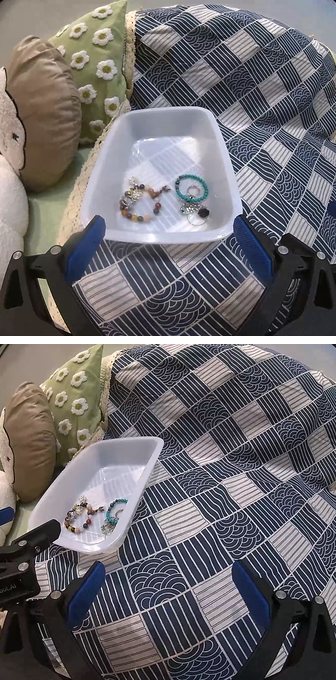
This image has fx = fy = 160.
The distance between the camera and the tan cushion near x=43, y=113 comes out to 7.4 in.
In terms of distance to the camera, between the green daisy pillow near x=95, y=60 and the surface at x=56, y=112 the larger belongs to the green daisy pillow near x=95, y=60.
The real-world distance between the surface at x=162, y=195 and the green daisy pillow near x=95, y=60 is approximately 12.4 in.
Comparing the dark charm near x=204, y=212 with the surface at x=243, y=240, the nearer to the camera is the surface at x=243, y=240.
